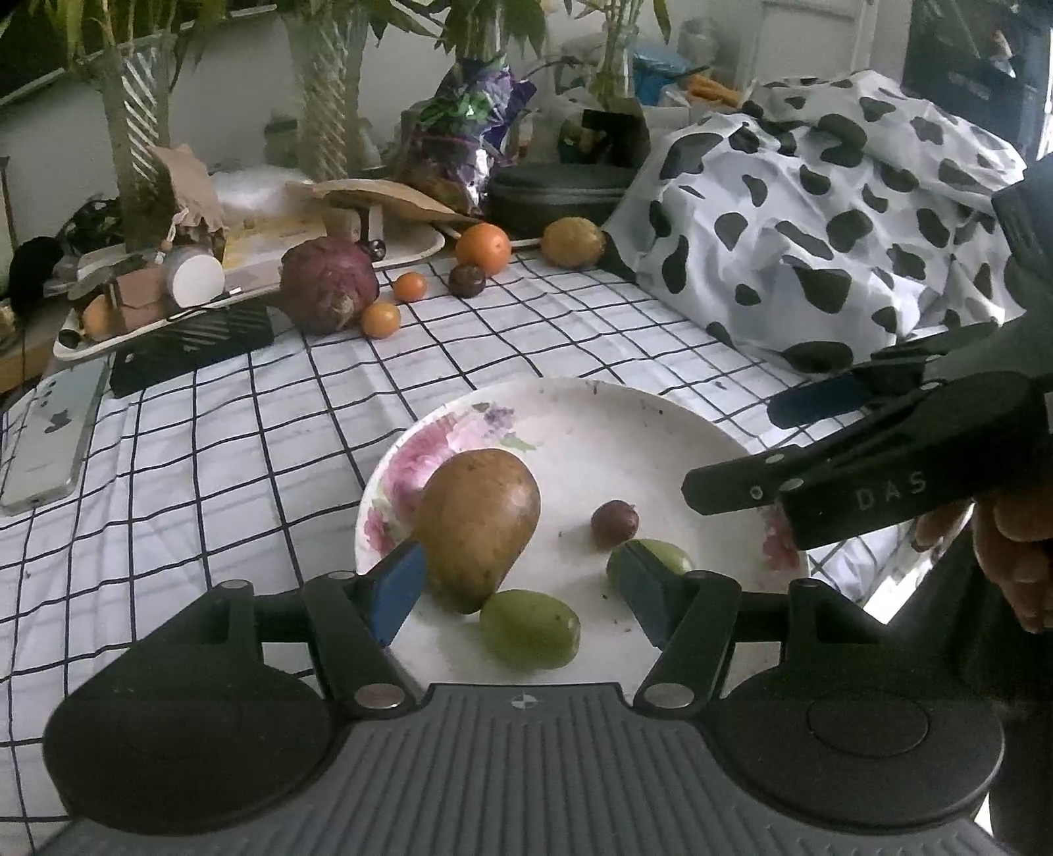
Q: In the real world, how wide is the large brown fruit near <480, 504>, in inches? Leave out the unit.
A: 1.9
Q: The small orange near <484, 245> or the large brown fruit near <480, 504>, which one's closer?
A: large brown fruit
